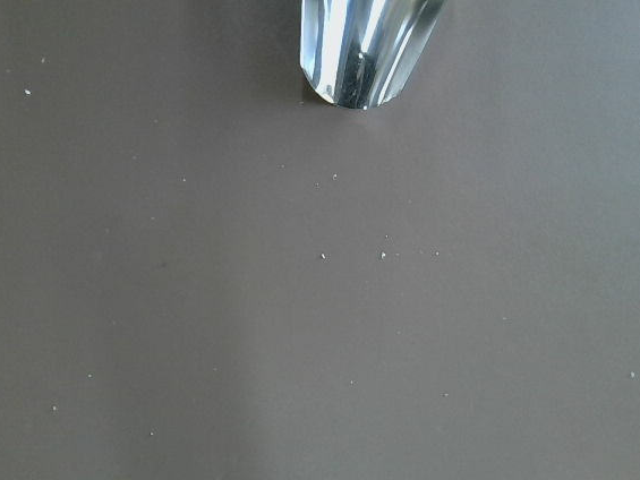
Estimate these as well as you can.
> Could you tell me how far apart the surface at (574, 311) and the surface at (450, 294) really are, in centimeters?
About 8.7 centimetres, straight-line.
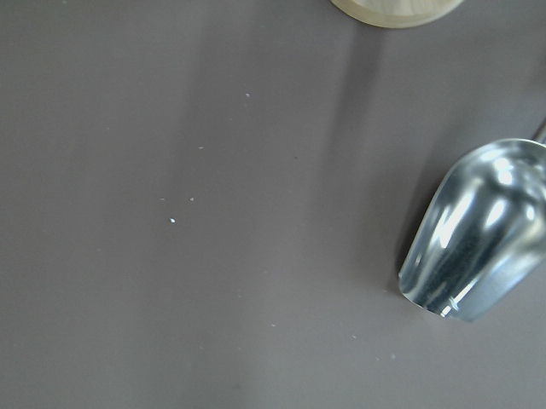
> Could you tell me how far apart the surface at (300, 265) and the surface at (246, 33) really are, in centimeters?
About 19.4 centimetres, straight-line.
